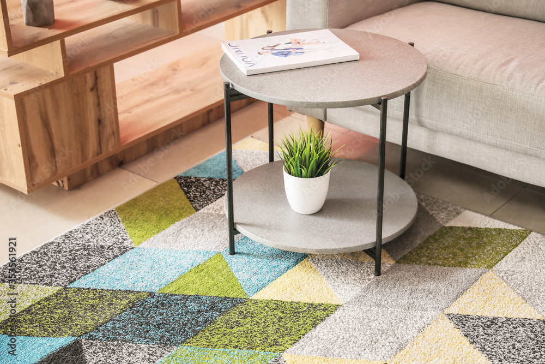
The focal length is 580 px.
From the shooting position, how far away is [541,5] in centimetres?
187

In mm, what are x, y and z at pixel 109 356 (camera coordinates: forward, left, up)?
(1203, 338, -361)

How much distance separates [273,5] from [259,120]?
46cm

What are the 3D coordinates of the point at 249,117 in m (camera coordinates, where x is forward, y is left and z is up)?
(2.29, 0.09, 0.26)

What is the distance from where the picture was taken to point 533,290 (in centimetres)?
138

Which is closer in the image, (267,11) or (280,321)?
(280,321)

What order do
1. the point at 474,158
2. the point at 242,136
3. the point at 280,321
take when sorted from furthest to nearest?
the point at 242,136 > the point at 474,158 > the point at 280,321

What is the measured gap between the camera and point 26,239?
62.3 inches

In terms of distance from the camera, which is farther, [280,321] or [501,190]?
[501,190]

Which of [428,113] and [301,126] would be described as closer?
[428,113]

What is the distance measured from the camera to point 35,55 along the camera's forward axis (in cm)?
164

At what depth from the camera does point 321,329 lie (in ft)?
4.15

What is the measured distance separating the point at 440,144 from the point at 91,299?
3.40ft

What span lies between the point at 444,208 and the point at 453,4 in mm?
804

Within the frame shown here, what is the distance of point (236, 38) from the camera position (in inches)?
96.7

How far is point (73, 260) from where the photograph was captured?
149 cm

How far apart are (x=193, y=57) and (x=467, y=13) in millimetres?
1097

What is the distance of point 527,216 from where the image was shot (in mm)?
1662

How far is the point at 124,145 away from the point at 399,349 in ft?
3.65

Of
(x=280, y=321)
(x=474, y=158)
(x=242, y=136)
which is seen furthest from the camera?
(x=242, y=136)

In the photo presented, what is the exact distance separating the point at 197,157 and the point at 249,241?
54 centimetres

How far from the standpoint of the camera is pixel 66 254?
59.6 inches

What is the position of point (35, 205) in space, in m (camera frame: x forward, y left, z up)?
(1.73, 0.71, -0.07)
